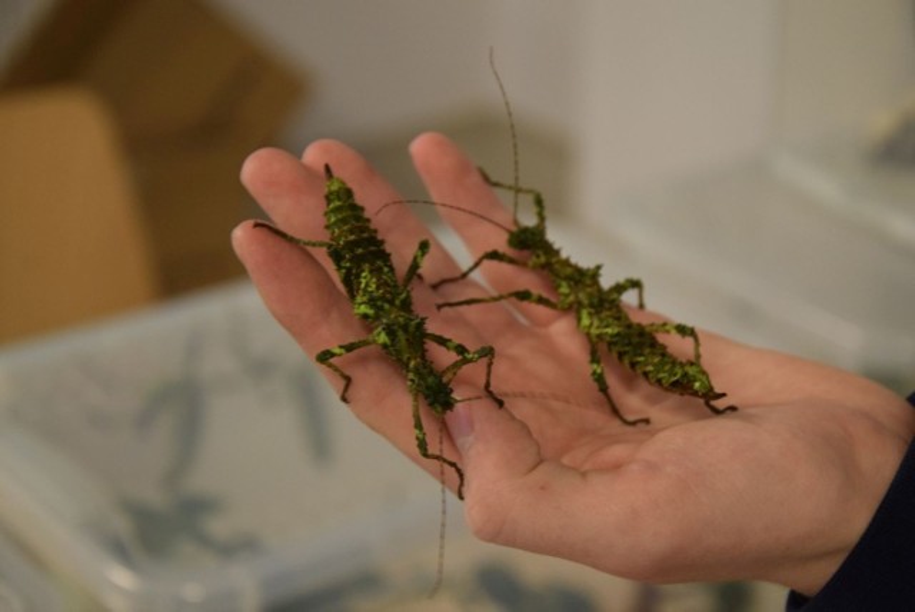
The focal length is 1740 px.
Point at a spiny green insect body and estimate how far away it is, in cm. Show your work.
Position in the image: (388, 312)
Edges: (325, 166), (462, 495)
Size in pixels = √((462 - 325)² + (495 - 166)²) = 356 px
Actual size ≈ 8.0 cm
Distance from the camera = focal length × actual size / size in pixels = 1740 × 8.0 / 356 = 39.1 cm
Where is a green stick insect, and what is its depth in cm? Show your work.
Position in the image: (592, 305)
Edges: (481, 170), (721, 413)
Size in pixels = √((721 - 481)² + (413 - 170)²) = 342 px
Actual size ≈ 8.3 cm
Distance from the camera = focal length × actual size / size in pixels = 1740 × 8.3 / 342 = 42.2 cm
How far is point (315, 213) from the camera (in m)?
0.396
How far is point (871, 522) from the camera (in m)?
0.365
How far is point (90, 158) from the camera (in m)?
0.614
